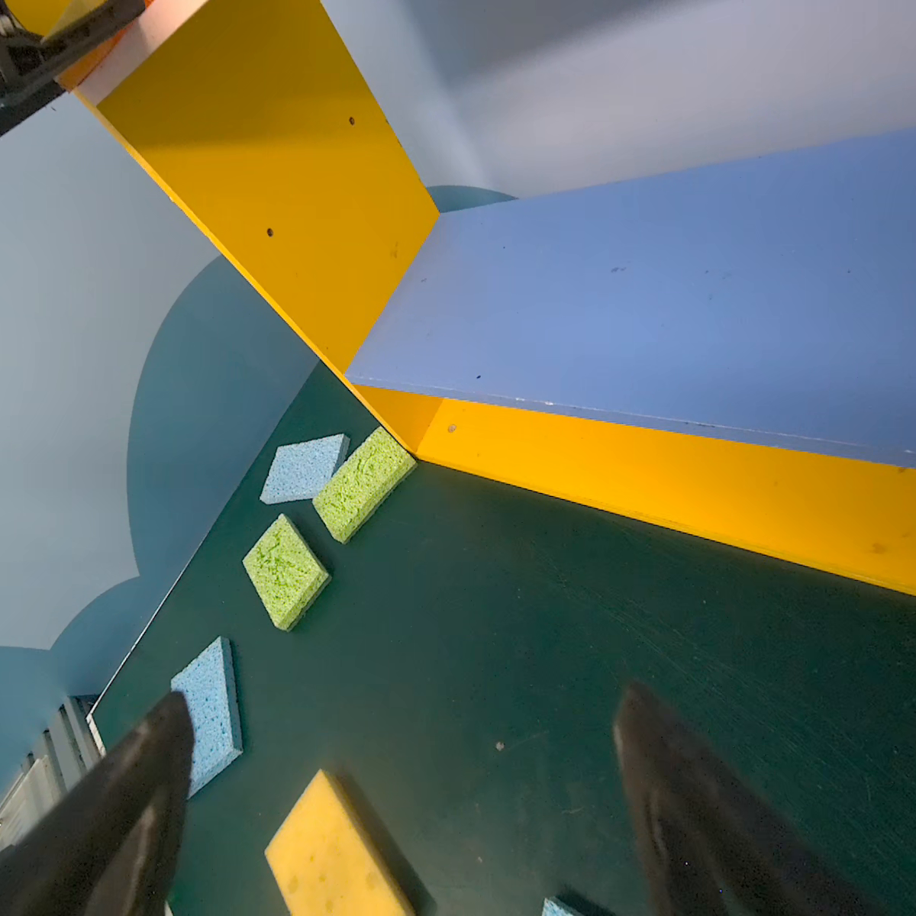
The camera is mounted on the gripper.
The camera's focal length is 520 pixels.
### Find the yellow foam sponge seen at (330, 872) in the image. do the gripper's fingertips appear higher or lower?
higher

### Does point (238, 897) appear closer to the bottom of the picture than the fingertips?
yes

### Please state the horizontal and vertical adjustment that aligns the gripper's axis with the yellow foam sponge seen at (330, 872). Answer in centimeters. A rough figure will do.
left by 4, down by 35

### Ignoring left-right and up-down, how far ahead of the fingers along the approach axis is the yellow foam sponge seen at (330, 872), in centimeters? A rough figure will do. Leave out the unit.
13

